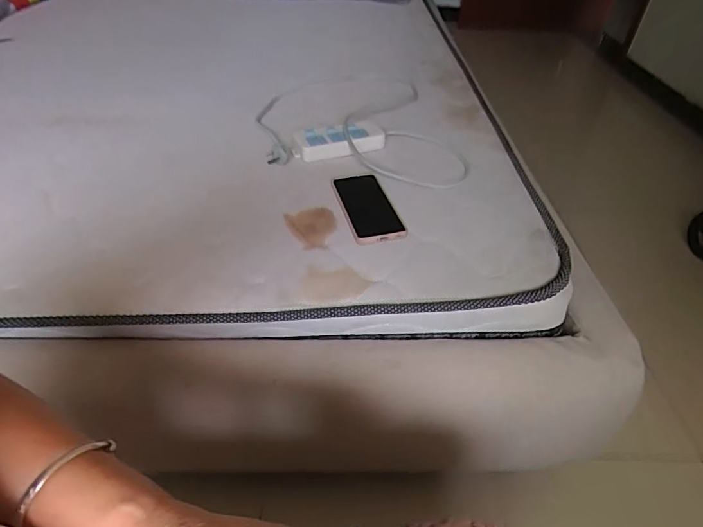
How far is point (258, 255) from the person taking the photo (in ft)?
2.046

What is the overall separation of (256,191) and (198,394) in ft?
1.145

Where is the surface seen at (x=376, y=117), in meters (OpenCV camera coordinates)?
(0.058, -0.332, 1.025)

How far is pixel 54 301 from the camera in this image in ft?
1.876

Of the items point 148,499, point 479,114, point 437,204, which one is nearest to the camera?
point 148,499

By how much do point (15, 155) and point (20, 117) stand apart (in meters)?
0.207

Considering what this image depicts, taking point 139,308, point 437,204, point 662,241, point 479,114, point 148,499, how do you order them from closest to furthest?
1. point 148,499
2. point 139,308
3. point 437,204
4. point 479,114
5. point 662,241

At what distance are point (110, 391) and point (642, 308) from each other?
1.560 metres

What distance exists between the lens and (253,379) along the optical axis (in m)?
0.561

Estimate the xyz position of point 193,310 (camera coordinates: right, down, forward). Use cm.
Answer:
(-19.6, 5.8, 55.5)

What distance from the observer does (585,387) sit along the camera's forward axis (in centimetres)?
56.6

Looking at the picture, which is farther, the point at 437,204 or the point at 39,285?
the point at 437,204

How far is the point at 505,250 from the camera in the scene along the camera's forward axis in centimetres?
64.2

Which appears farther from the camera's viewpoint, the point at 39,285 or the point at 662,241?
the point at 662,241

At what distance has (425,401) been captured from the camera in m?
0.578

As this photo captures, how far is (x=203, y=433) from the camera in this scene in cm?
57.3

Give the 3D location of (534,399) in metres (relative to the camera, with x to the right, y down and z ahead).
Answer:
(0.232, 0.173, 0.571)

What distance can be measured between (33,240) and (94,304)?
0.615 feet

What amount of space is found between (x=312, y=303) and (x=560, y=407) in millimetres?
344

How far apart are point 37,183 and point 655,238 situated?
1794 millimetres

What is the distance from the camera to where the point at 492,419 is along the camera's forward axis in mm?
584

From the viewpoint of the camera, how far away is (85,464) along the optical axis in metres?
0.261

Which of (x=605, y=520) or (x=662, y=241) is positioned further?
(x=662, y=241)
